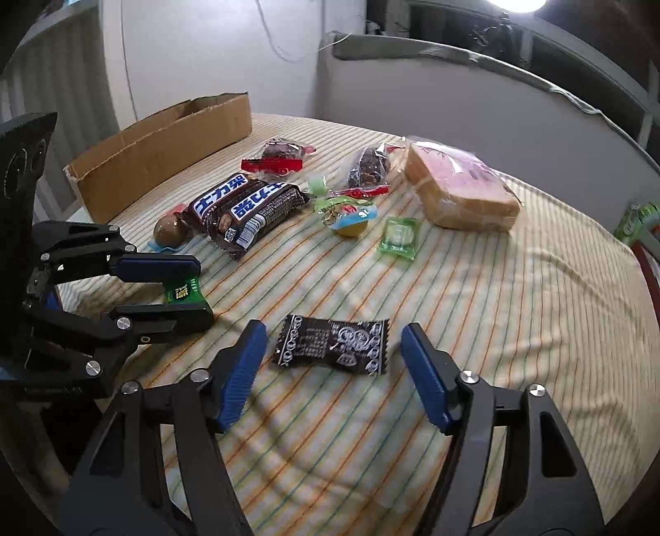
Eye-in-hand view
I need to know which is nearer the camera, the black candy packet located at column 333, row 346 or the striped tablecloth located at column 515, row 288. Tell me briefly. Should be the black candy packet.
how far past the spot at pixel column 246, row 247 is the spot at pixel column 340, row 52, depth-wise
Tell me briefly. 44.4 cm farther.
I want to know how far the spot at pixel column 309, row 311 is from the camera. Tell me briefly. Somewhere near 12.9 cm.
